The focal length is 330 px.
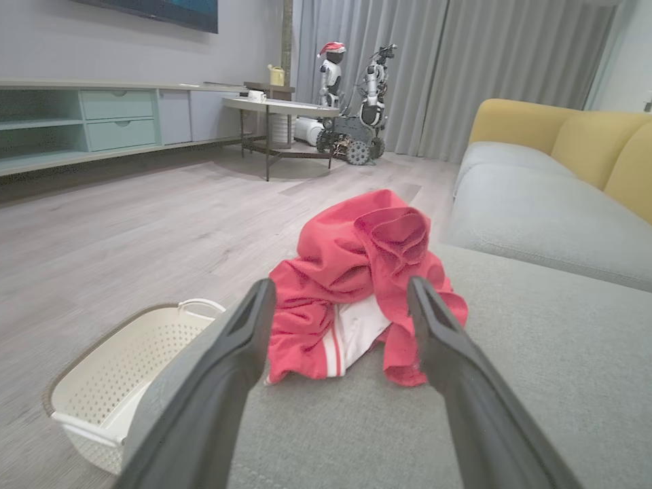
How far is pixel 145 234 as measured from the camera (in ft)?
4.36

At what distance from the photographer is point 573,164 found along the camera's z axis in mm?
1865

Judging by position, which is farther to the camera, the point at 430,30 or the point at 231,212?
the point at 430,30

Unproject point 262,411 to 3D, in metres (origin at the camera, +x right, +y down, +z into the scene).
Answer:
(-0.050, 0.133, 0.258)

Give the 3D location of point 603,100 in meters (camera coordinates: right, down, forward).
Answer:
(2.198, -1.145, 2.518)

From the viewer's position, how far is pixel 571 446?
234 millimetres

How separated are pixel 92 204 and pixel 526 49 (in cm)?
368.6

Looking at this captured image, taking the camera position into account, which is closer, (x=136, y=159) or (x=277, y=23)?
(x=136, y=159)

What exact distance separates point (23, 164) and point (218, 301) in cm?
120.3

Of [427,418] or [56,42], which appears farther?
[56,42]

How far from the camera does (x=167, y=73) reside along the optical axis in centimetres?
237.2

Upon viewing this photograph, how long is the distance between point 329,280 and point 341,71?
146.50 inches

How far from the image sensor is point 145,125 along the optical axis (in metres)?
1.93

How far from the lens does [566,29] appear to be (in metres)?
2.88

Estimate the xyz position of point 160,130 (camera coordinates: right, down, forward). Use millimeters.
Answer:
(-980, -675, 2020)

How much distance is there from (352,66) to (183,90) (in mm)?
2210

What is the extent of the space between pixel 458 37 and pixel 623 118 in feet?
7.32

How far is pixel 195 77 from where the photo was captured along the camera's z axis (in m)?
2.60

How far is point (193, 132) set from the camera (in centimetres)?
225.2

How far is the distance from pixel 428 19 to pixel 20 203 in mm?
3595

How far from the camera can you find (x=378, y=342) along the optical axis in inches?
12.59

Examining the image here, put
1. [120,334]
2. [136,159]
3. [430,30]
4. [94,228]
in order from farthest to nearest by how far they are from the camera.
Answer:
[430,30]
[136,159]
[94,228]
[120,334]

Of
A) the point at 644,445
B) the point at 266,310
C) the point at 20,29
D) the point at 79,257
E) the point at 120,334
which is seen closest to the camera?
the point at 266,310
